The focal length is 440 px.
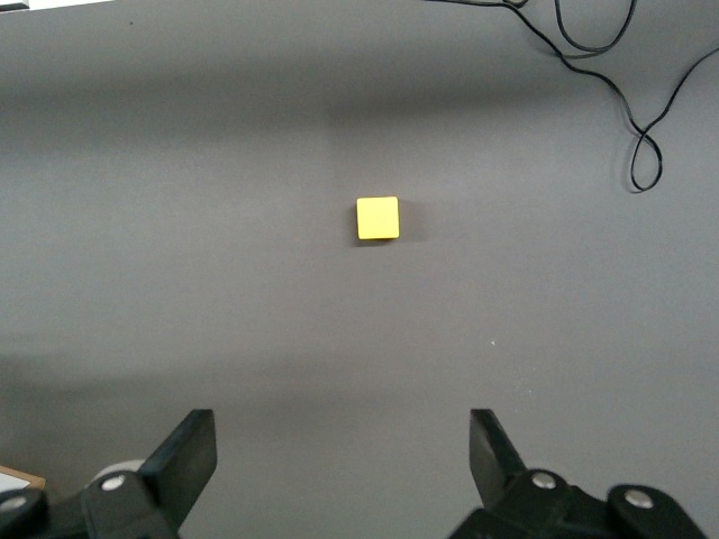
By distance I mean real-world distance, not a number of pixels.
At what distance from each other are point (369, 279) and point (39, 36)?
0.56m

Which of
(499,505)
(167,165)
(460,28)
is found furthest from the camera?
(167,165)

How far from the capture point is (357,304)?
1.968 ft

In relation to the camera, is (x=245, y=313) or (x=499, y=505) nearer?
(x=499, y=505)

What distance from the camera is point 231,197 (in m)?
0.59

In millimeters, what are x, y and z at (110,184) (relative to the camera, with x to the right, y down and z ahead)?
(-353, -121, 604)

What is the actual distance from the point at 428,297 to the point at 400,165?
0.591 ft

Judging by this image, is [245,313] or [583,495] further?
[245,313]

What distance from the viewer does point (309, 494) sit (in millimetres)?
636

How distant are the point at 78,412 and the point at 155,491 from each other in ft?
2.18

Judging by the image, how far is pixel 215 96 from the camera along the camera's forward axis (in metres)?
0.58

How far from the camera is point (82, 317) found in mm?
628

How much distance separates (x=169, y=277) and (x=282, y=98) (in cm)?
29.5

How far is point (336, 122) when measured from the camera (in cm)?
57.5

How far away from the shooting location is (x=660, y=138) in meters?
0.55

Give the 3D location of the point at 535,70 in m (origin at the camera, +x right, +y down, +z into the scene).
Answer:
(0.221, -0.258, 0.553)

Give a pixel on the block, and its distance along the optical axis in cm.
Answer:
(378, 217), 53.4 cm

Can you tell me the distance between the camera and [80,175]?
60.5cm
